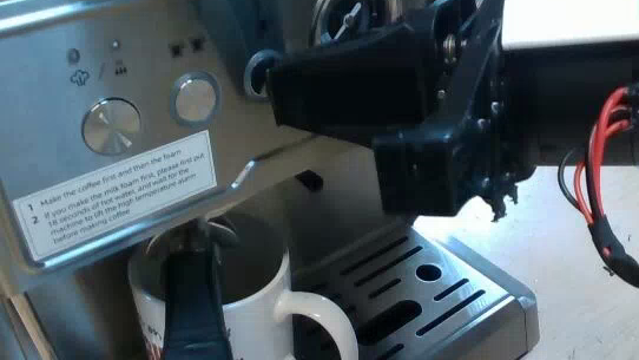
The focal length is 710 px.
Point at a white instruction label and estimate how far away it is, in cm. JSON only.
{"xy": [77, 210], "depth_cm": 23.5}
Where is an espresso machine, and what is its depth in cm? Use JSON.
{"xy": [139, 129], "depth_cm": 23.5}
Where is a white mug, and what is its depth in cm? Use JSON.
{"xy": [261, 302], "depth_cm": 35.4}
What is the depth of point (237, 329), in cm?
35.4
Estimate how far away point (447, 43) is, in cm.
21.4
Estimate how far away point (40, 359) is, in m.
0.386
